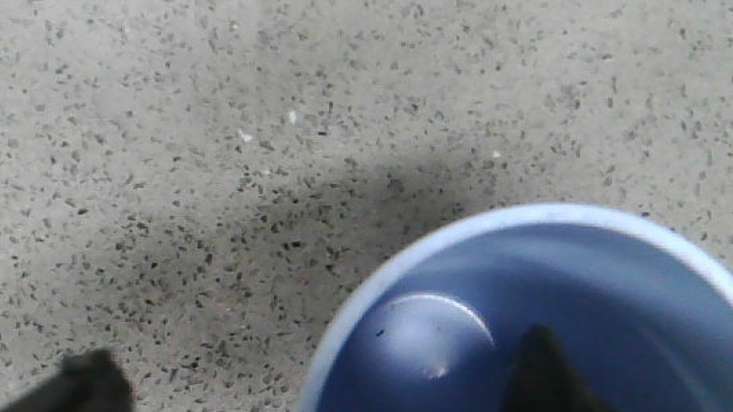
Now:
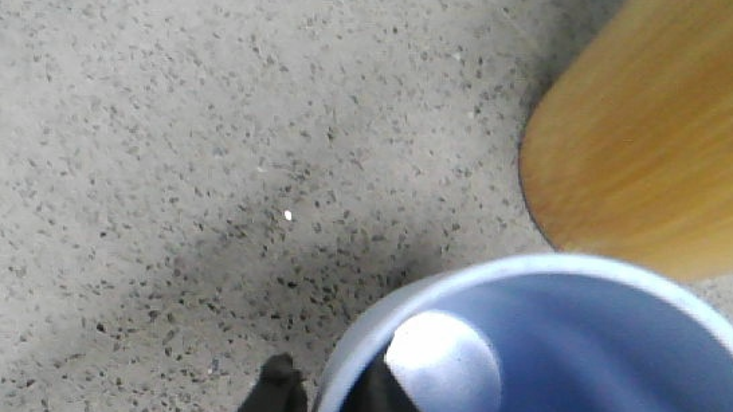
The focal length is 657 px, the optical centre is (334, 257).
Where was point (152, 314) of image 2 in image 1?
[730, 41]
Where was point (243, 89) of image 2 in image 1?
out of view
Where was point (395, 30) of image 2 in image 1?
out of view
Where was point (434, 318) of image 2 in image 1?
out of view
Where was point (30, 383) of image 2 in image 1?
[607, 57]
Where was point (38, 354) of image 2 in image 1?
[621, 35]
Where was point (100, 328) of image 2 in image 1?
[682, 34]
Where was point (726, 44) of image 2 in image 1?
out of view
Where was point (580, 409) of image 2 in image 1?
out of view
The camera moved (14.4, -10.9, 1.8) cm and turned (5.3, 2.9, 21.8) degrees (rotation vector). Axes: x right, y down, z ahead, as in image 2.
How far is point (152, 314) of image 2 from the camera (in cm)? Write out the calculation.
Same point in image 1: (730, 41)
Lens distortion: small
Corrected for the turn = (730, 41) rotated by (-5.3, -2.9, -21.8) degrees = (584, -7)
Parallax in x = 584 − 152 = 432 px
Pixels from centre = 584 − 334 = 250 px
Depth = (focal length × move right − pixels from centre × move ahead) / parallax = (657 × 14.4 − 250 × 1.8) / 432 = (9460.8 − 450) / 432 = 9010.8 / 432 = 20.9 cm
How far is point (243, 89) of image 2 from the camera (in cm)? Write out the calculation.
Same point in image 1: out of view, so can't triangulate
Estimated depth ≈ 22.6 cm
